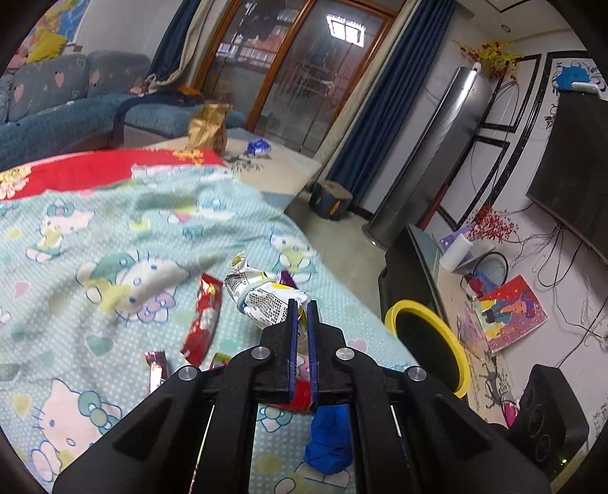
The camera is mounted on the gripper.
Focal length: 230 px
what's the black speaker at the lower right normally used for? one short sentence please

It's used for playing sound or music.

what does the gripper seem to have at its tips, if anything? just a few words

a crumpled, mostly white printed wrapper

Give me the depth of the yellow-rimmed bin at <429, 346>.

Approx. 51.2 cm

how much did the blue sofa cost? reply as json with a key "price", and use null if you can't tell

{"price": null}

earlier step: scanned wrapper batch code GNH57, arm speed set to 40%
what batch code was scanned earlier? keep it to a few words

GNH57

